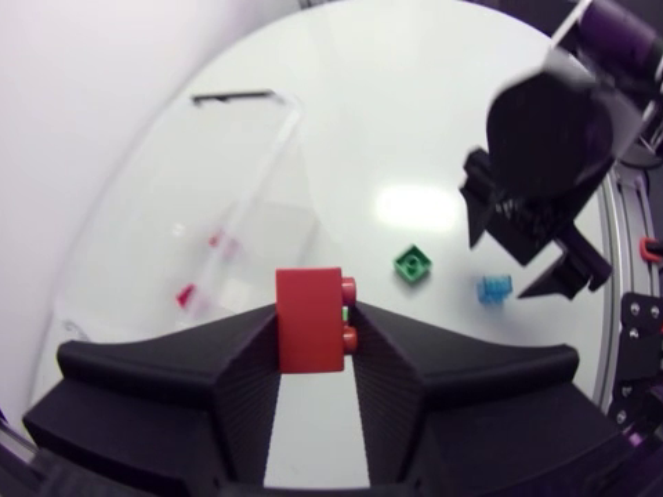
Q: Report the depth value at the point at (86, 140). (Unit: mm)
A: ~461 mm.
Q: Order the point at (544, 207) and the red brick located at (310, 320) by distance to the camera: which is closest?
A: The red brick located at (310, 320).
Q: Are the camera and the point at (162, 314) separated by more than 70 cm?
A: No.
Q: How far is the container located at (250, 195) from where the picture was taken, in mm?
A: ~214 mm.
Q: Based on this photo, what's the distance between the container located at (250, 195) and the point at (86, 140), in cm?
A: ~53.1 cm.
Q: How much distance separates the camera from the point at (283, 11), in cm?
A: ~95.8 cm.
